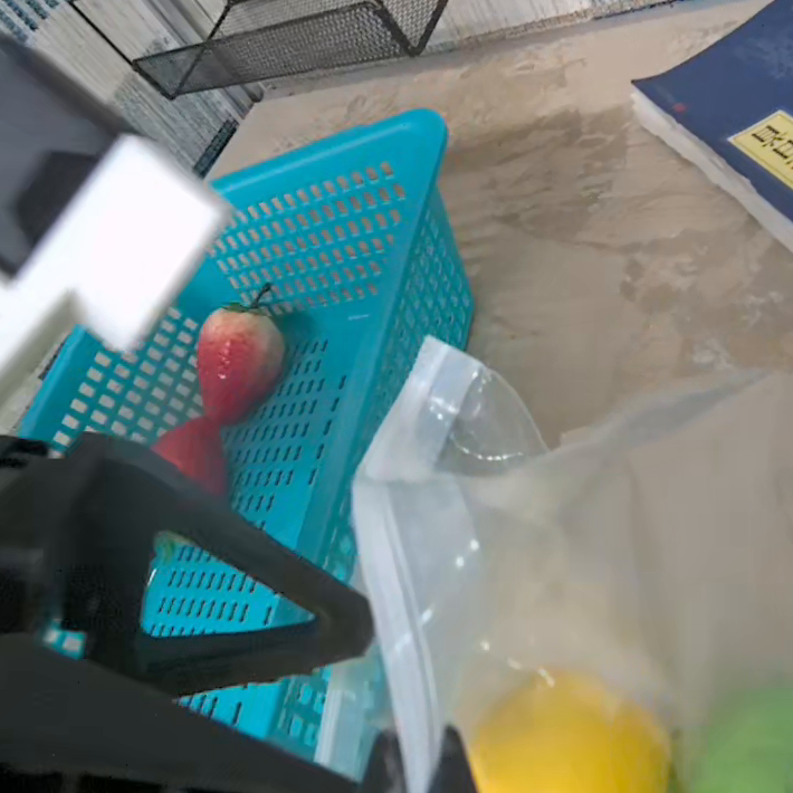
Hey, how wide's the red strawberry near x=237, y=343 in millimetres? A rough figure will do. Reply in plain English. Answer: I'd say 57 mm.
